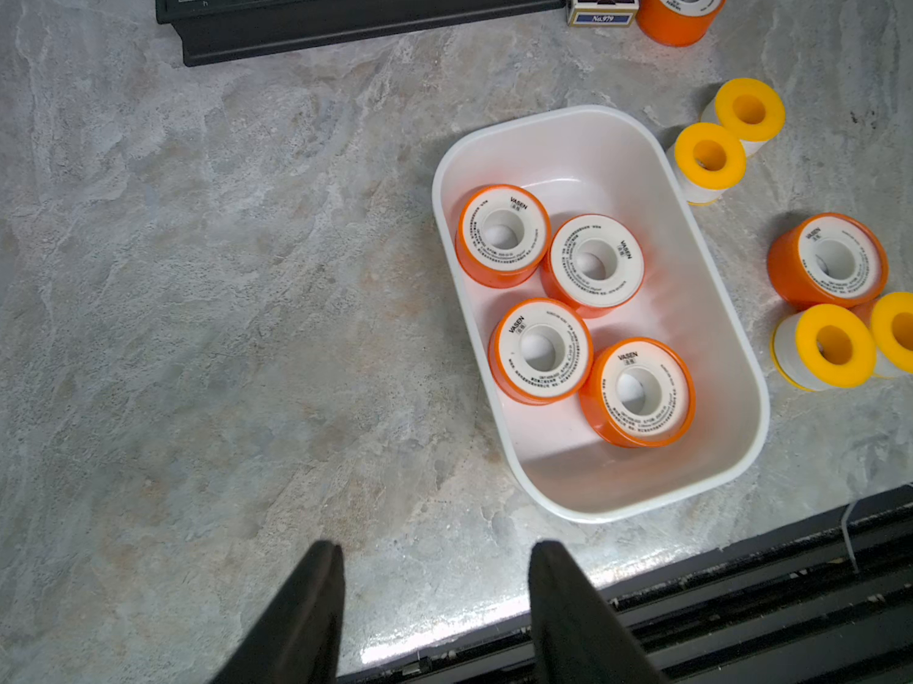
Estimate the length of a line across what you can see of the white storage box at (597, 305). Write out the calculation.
Physical size ≈ 24.7 cm
Opposite edges: (535, 115), (663, 504)
Size in the image = √((663 - 535)² + (504 - 115)²) = 410 px
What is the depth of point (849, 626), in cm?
27.3
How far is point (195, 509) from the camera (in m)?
0.283
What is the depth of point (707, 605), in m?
0.282
